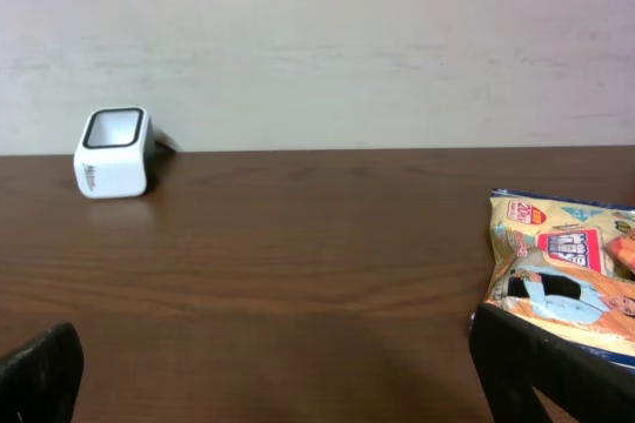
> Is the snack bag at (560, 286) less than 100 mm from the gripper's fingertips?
No.
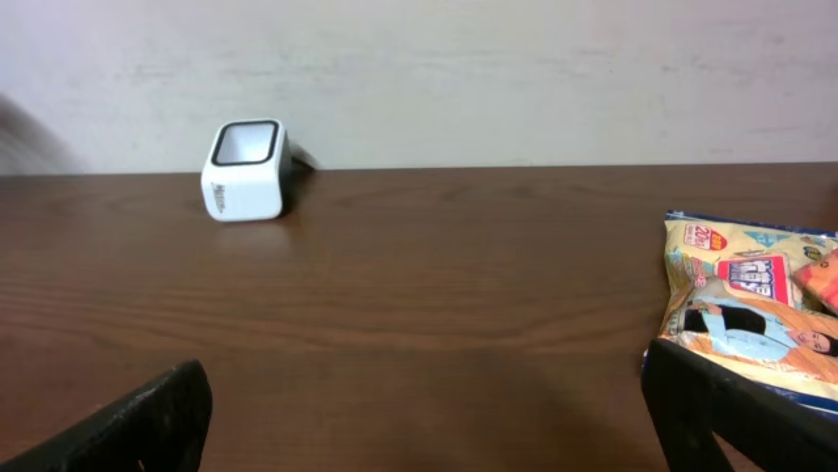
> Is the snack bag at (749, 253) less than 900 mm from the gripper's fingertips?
Yes.
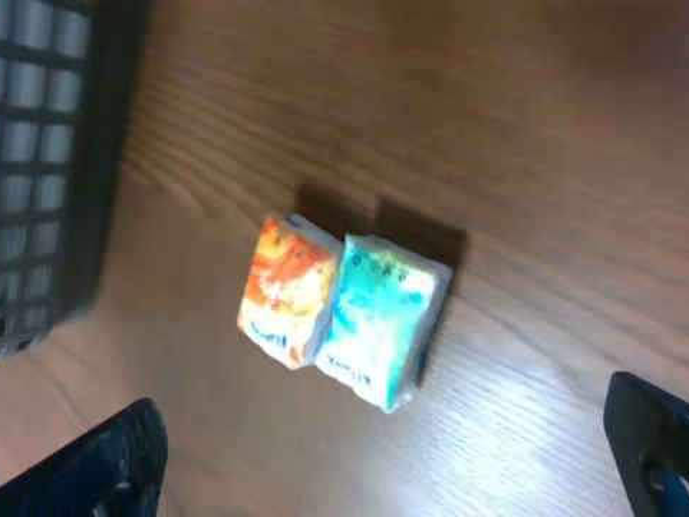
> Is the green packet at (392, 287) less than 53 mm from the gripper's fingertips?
No.
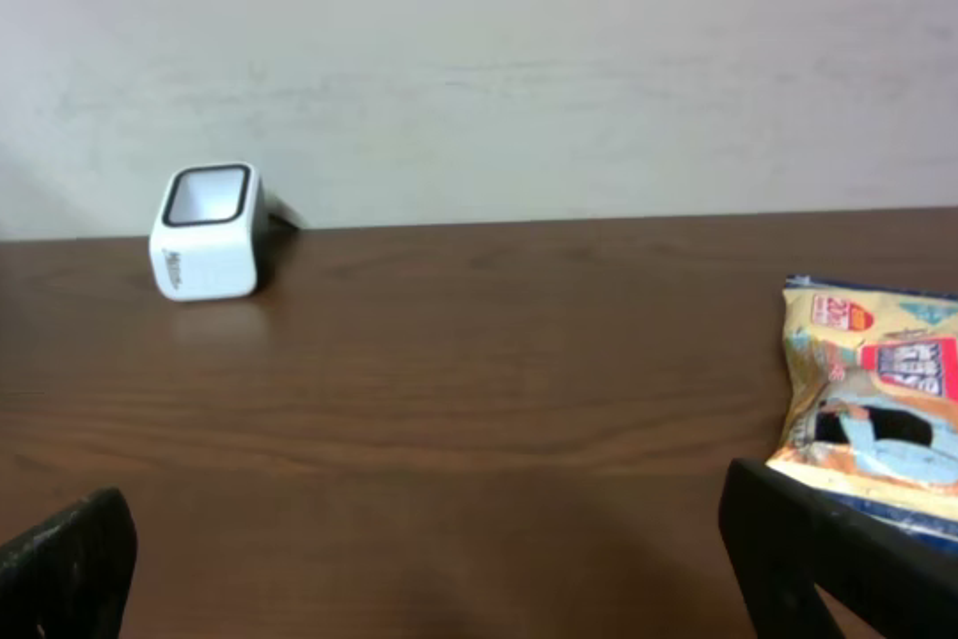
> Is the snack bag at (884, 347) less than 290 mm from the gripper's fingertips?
No.
